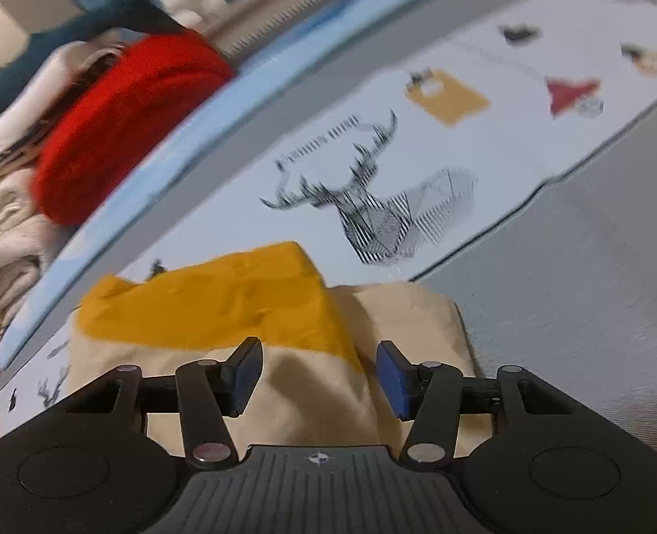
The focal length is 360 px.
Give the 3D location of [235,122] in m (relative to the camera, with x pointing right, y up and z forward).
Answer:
(-0.174, 0.274, 0.638)

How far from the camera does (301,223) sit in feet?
1.242

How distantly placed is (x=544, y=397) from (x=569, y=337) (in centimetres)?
15.1

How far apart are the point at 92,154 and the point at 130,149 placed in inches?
3.78

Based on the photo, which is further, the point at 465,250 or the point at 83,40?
the point at 83,40

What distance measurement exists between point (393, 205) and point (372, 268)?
0.217 ft

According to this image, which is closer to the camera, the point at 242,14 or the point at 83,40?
the point at 83,40

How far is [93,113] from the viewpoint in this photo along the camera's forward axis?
2.024 ft

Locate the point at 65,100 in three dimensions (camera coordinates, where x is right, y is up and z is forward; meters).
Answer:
(-0.659, 0.417, 0.671)

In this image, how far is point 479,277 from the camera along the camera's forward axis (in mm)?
244

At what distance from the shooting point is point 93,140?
0.659 m

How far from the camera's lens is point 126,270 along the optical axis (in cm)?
56.7

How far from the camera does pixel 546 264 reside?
0.723 ft

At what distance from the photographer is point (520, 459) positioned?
5.2cm

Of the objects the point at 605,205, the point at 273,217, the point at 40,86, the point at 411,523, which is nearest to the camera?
the point at 411,523

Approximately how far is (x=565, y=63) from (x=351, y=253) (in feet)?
1.097

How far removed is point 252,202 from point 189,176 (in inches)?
10.15

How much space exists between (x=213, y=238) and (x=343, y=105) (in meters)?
0.256

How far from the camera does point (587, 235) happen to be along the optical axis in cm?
21.2

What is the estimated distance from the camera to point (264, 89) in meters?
0.645

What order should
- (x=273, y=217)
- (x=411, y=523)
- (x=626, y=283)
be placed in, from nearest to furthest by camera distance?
(x=411, y=523) → (x=626, y=283) → (x=273, y=217)

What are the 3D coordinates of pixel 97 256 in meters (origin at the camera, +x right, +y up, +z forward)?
(-0.504, 0.022, 0.685)

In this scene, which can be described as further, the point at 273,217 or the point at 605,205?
the point at 273,217
